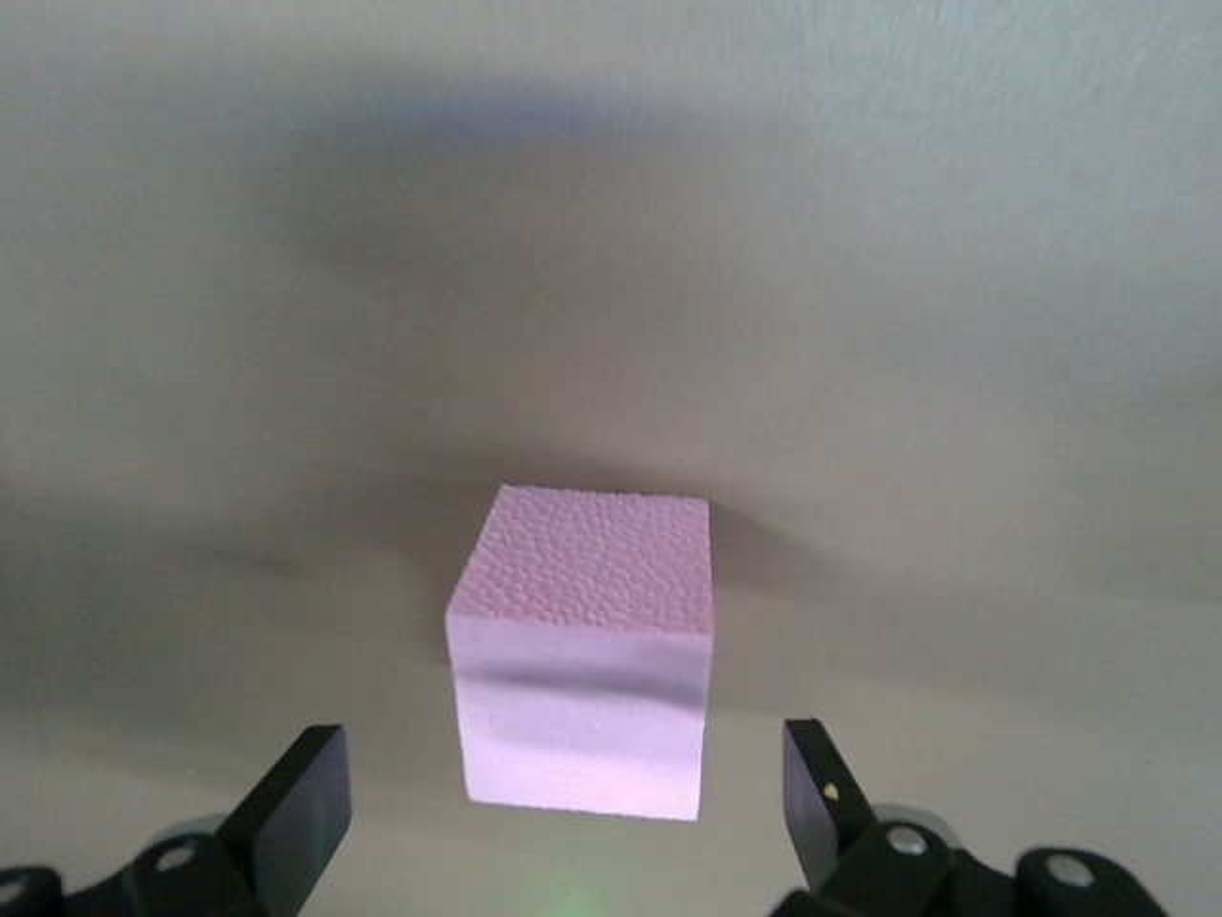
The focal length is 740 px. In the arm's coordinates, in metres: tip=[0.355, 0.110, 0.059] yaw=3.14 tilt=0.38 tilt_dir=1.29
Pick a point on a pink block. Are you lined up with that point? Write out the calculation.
Pink block: pixel (579, 616)
Where the gripper would land: (568, 724)
Gap right in the image ~ 0.003 m
Gap up in the image ~ 0.026 m
Image right, in the arm's axes = (cos(yaw), sin(yaw)) = (cos(3.14), sin(3.14)) = (-1.000, 0.002)
Image up, in the arm's axes = (-sin(yaw), cos(yaw)) = (-0.002, -1.000)
Move = gap right * image right + gap up * image up = 0.003 * (-1.000, 0.002) + 0.026 * (-0.002, -1.000) = (-0.003, -0.026) m
Target = tip + move = (0.355, 0.110) + (-0.003, -0.026) = (0.352, 0.084) m
Length of the move = sqrt((-0.003)**2 + (-0.026)**2) = 0.026 m
Lined up (within 0.02 m)? 0.026 >= 0.02, so no
